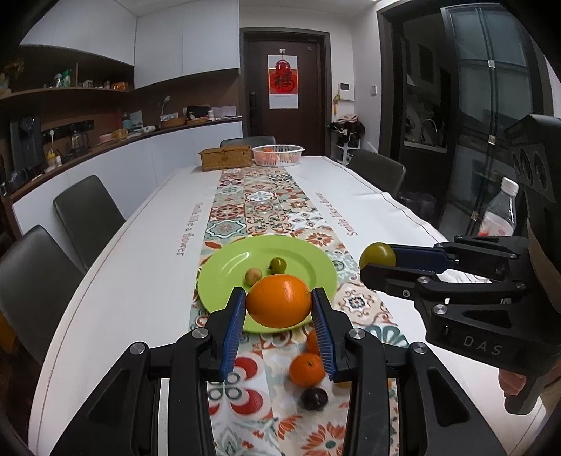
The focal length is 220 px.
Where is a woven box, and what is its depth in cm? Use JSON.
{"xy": [226, 159], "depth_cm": 97.8}
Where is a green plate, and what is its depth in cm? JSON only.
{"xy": [309, 261], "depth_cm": 36.7}
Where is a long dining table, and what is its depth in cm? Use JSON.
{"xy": [116, 246], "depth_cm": 44.7}
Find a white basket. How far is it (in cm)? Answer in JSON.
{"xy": [278, 154], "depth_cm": 95.7}
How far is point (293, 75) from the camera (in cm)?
189.2
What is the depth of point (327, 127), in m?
2.11
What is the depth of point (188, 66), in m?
1.31
